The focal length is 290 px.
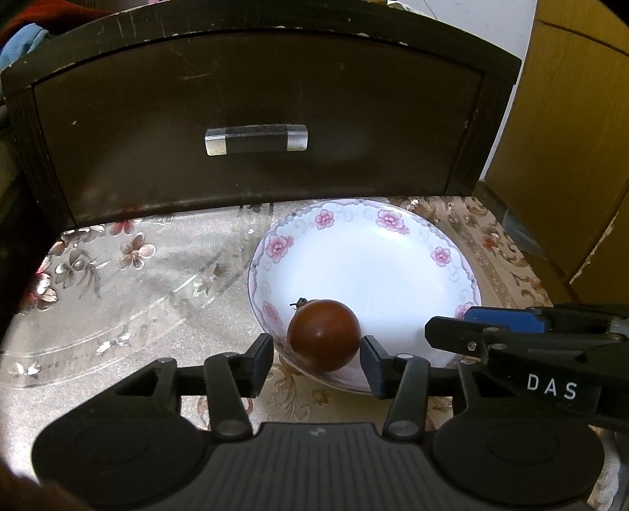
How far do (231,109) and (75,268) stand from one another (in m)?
0.220

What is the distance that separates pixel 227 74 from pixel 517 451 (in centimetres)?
27.7

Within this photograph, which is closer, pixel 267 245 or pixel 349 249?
pixel 267 245

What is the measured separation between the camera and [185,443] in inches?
2.05

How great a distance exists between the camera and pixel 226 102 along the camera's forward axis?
21.1 cm

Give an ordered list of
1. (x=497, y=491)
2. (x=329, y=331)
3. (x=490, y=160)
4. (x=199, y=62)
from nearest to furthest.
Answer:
(x=497, y=491) < (x=329, y=331) < (x=199, y=62) < (x=490, y=160)

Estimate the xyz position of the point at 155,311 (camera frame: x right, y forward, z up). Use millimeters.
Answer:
(-132, 213, -32)

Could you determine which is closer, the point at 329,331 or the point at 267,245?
the point at 329,331

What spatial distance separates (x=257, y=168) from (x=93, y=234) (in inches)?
7.70

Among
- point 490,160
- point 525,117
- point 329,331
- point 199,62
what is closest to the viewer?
point 329,331

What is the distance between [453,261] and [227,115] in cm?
23.5

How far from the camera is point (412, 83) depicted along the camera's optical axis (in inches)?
8.74

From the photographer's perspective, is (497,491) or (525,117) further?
(525,117)

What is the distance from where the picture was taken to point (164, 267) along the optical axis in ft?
0.792

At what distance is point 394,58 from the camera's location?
20.1 centimetres

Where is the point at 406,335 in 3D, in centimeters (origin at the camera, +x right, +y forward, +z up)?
(6.9, 21.3, -4.8)

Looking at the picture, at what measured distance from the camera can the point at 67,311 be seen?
7.67 inches

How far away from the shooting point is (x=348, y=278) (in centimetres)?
24.5

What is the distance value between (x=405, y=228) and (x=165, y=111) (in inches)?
9.67

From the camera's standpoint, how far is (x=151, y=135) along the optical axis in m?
0.213

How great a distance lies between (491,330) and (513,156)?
2.702ft

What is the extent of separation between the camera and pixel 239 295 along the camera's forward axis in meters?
0.234

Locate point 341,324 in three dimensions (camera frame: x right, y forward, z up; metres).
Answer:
(0.012, 0.136, -0.024)
